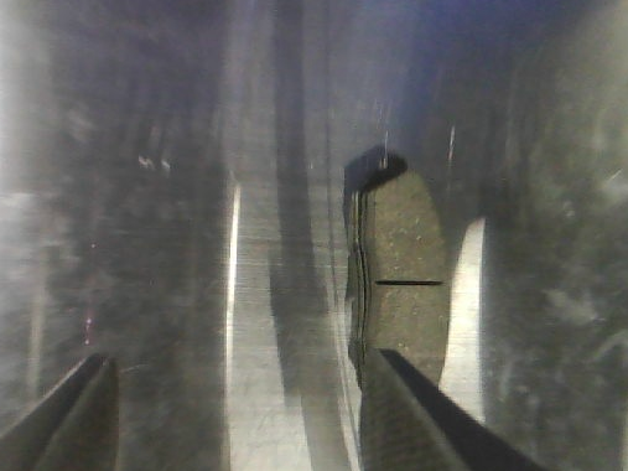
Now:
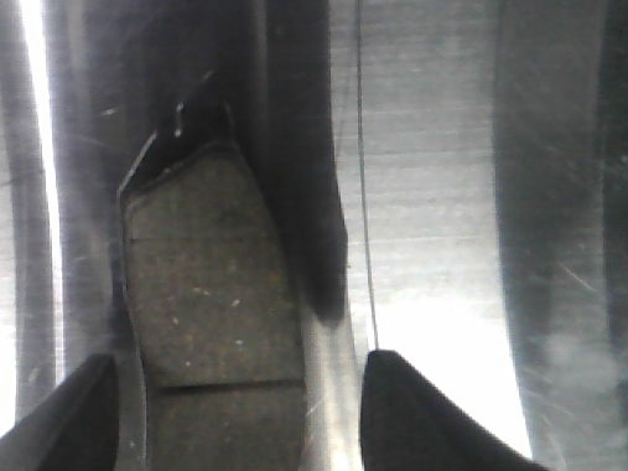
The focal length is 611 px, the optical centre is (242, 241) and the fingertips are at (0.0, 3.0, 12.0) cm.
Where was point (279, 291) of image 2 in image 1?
[437, 234]
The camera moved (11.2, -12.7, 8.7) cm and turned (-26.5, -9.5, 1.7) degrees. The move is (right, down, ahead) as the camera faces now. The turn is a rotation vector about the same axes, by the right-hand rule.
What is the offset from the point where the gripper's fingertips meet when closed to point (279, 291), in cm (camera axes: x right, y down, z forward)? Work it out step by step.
Same point in image 1: (437, 234)
Lens distortion: small
Corrected for the turn = (437, 234) rotated by (26.5, 9.5, -1.7) degrees = (588, -96)
Disparity in y = -96 − 291 = -387 px
Pixels from centre = -96 − 241 = -337 px
Depth = (focal length × move down − pixels from centre × move ahead) ÷ disparity = (611 × (-12.7) − (-337) × 8.7) ÷ (-387) = (-7759.7 − (-2931.9)) ÷ (-387) = -4827.8 ÷ (-387) = 12.5 cm
Right of the camera = (x − centre x) × depth ÷ focal length = (279 − 242) × 12.5 ÷ 611 = 0.8 cm
Down from the camera = (y − centre y) × depth ÷ focal length = (291 − 241) × 12.5 ÷ 611 = 1.0 cm
Offset = (right, down, depth) − fingertips = (0.8, 1.0, 12.5) − (0.0, 3.0, 12.0) = (0.8, -2.0, 0.5) cm
Is that point where the fingertips would close? maybe
